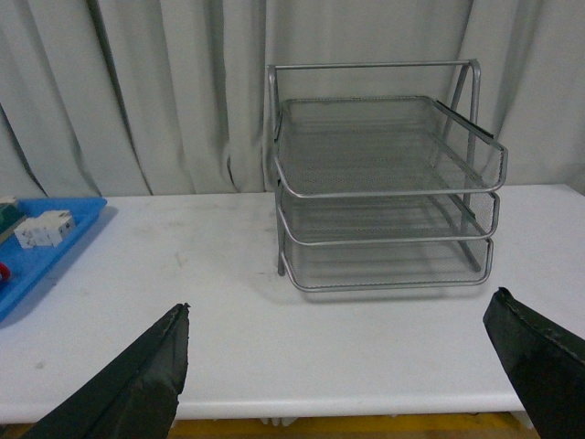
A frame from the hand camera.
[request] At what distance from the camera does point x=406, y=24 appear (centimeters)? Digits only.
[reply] 62.6
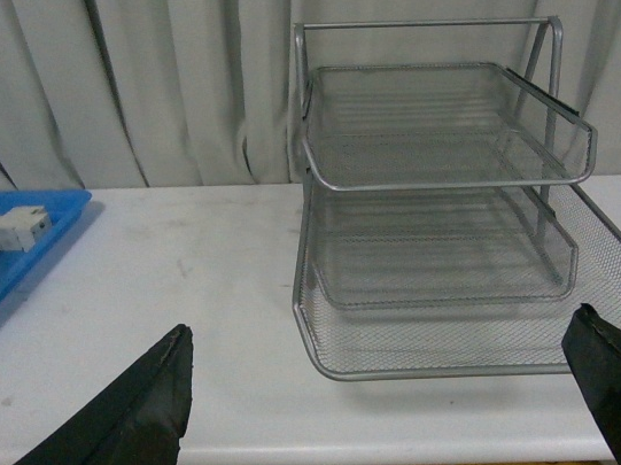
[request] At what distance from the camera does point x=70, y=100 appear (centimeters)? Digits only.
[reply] 68.4
